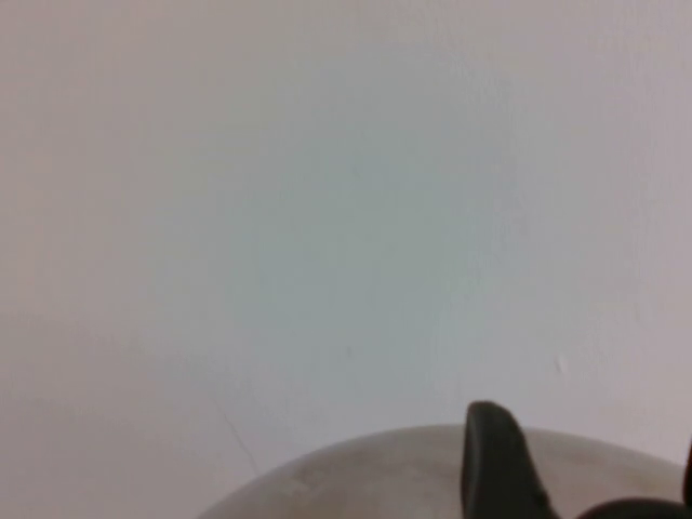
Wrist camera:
distance camera point (x=474, y=22)
Report lengths in cm. -> Around 24.9 cm
distance camera point (x=374, y=42)
Report lengths in cm. -> Around 25.6 cm
distance camera point (x=674, y=118)
Report lengths in cm. -> Around 23.9 cm
distance camera point (x=690, y=438)
Report lengths in cm. -> Around 25.3 cm
distance camera point (x=522, y=21)
Report lengths in cm. -> Around 24.7 cm
